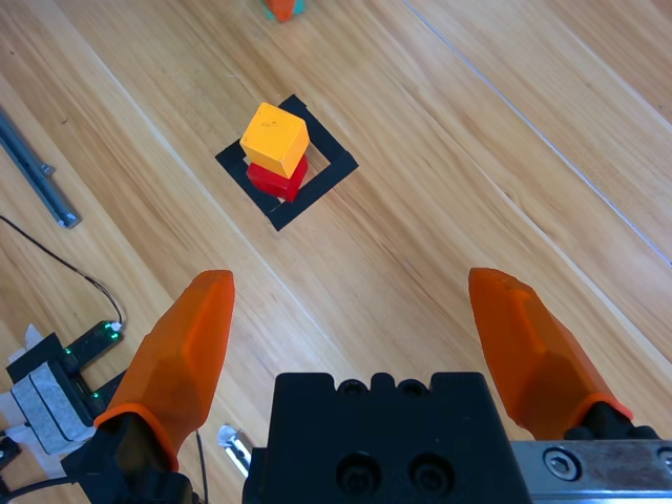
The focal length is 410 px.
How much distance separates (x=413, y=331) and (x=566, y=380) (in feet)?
0.92

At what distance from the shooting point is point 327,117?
41.3 centimetres

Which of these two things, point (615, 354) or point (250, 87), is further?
point (250, 87)

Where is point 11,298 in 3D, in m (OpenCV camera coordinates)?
(-0.319, 0.037, 0.400)

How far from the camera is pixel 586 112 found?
1.311ft

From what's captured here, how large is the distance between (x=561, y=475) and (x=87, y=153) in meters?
0.48

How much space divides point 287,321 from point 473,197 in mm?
212

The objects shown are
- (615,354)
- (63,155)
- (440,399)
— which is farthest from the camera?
(63,155)

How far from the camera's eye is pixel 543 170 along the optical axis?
39.3 cm

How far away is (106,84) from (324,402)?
0.47 metres

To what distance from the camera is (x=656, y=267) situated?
14.78 inches

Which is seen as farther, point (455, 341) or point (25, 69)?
point (25, 69)

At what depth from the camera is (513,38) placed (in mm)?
415

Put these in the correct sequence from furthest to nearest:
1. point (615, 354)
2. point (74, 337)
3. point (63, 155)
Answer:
point (63, 155)
point (74, 337)
point (615, 354)

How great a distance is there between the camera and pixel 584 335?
37.0 centimetres

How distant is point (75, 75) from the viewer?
43.3 cm

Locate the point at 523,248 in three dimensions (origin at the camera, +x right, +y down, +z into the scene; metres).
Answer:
(0.176, -0.012, 0.384)

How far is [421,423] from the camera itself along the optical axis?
0.08 m

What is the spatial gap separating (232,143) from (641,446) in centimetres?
40.3

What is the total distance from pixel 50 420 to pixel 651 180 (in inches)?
23.43

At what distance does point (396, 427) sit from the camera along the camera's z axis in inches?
2.96

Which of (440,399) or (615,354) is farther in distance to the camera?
(615,354)

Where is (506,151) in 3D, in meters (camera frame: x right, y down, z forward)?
(0.166, -0.106, 0.398)
